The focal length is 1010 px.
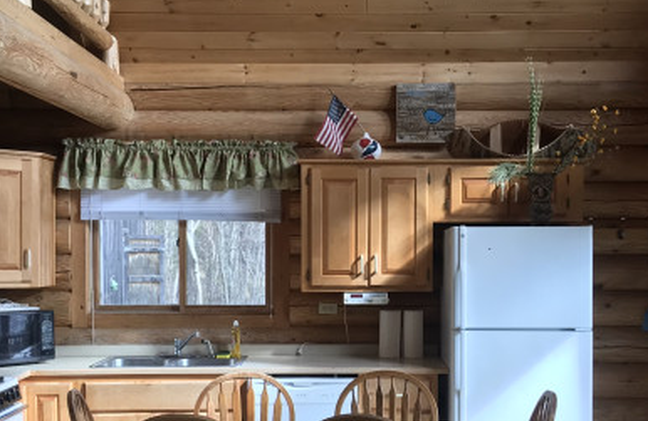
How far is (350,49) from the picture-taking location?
616 centimetres

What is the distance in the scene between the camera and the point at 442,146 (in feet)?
20.4

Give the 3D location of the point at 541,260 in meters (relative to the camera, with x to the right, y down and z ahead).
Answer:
(1.16, 0.27, 5.37)

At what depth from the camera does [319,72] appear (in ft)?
20.4

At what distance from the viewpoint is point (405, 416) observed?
4663 mm

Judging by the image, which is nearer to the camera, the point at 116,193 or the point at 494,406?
the point at 494,406

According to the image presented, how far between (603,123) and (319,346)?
7.24 feet

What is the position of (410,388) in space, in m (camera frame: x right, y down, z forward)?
(0.48, 1.00, 5.61)

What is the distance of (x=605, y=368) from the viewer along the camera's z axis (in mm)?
6165

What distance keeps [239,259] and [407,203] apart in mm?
1189

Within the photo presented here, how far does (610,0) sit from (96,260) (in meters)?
3.44

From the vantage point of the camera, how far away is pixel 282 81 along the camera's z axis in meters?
6.23

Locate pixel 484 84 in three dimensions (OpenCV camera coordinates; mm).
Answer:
(975, -760, 6210)

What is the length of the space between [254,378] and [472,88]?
2308 mm

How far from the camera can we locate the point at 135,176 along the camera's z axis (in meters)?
6.16

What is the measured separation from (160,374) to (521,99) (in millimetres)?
2716

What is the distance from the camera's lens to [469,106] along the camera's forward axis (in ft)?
20.5

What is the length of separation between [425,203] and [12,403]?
2.51m

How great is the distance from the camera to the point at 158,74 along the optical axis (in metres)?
6.24
